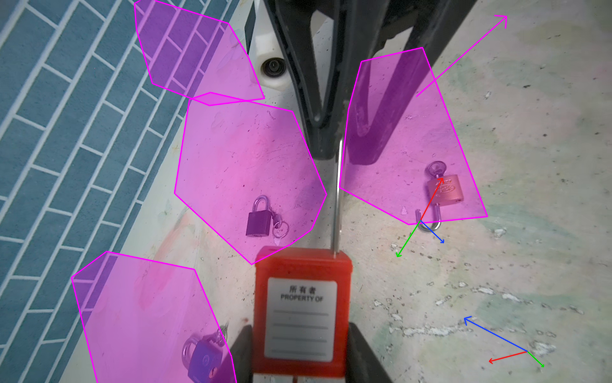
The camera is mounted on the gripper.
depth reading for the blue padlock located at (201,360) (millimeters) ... 240
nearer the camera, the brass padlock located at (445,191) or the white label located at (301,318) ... white label
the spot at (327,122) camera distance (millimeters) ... 88
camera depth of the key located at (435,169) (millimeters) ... 182
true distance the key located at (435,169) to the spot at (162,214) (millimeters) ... 457
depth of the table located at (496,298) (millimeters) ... 141
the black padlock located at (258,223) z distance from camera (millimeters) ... 260
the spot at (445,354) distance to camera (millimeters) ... 146
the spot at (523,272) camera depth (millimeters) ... 139
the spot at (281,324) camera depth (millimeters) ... 82
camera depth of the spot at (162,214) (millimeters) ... 425
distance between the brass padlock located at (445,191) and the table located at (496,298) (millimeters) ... 75
